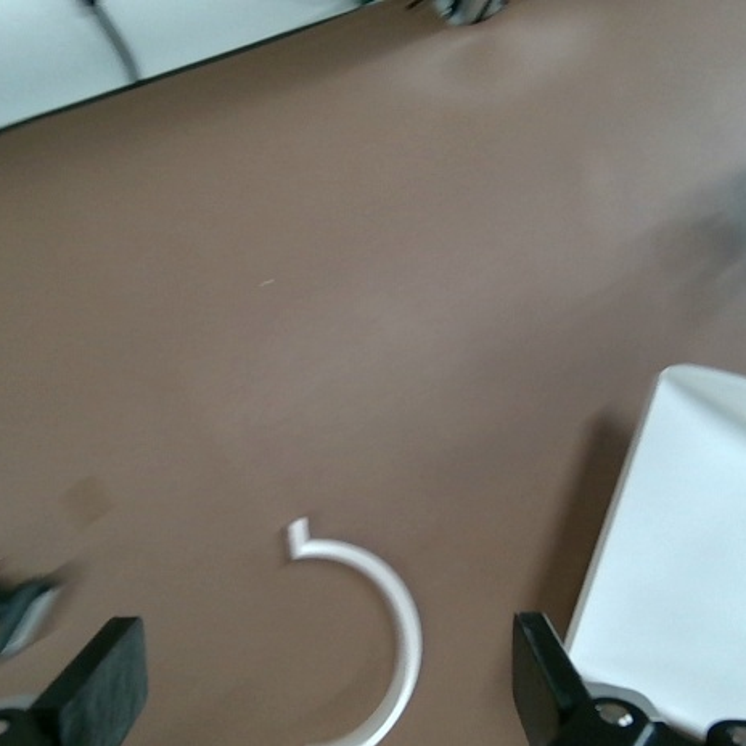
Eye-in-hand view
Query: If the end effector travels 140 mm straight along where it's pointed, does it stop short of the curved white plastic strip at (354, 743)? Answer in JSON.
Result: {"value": true}
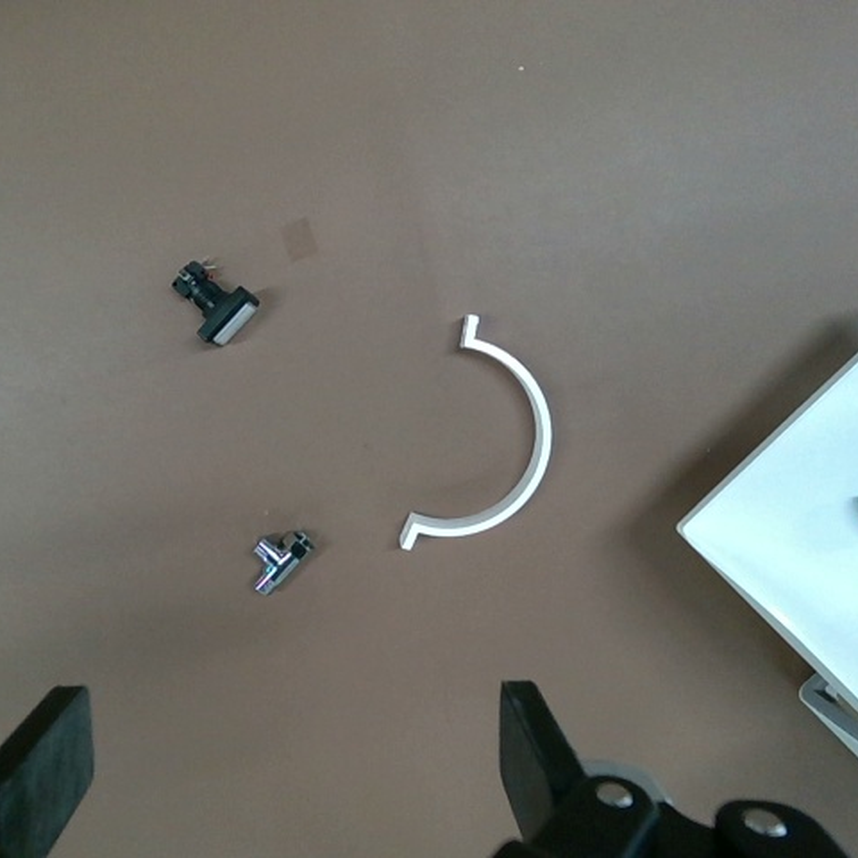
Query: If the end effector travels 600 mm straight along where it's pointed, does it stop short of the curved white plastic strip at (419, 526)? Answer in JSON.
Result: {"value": false}
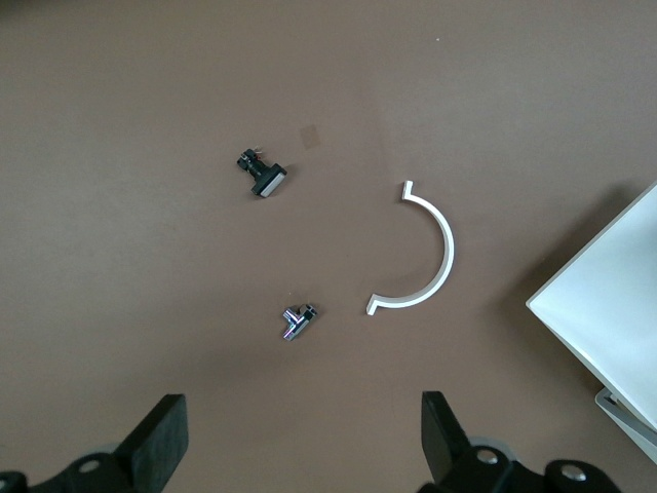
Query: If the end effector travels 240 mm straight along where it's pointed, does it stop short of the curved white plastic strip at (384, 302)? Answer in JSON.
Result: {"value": true}
